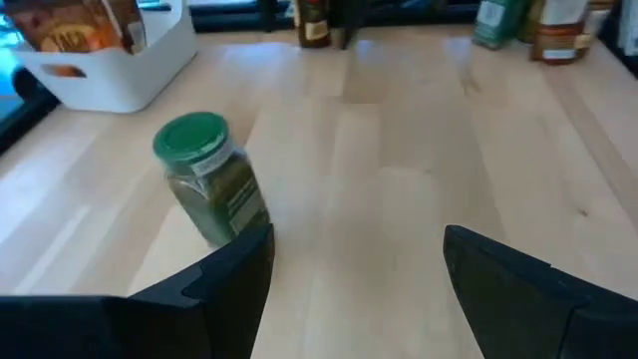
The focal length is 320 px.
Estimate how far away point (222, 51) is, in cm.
49.0
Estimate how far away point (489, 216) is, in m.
0.255
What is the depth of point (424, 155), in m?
0.307
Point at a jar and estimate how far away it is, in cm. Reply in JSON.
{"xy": [208, 179], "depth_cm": 19.1}
